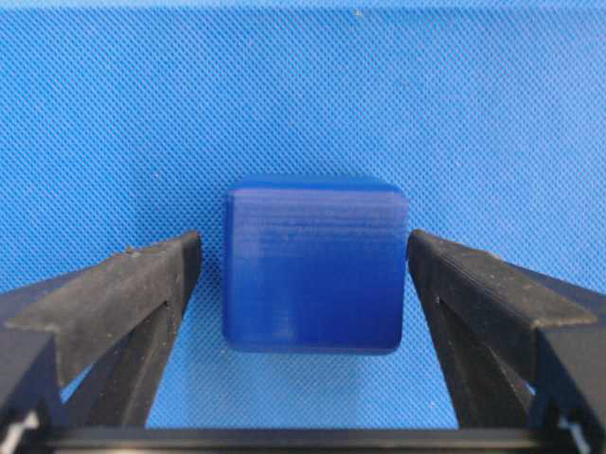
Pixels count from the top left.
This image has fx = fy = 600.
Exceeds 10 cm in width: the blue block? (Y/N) N
